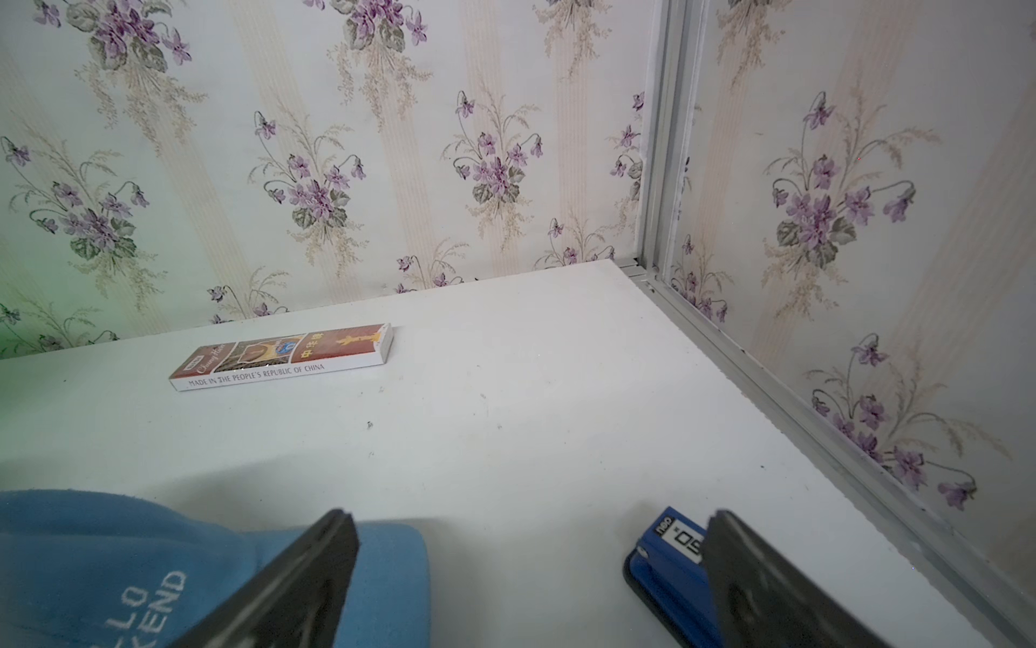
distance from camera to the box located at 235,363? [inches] It's about 13.5 inches away.
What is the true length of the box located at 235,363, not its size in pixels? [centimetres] Roughly 19.5 centimetres.
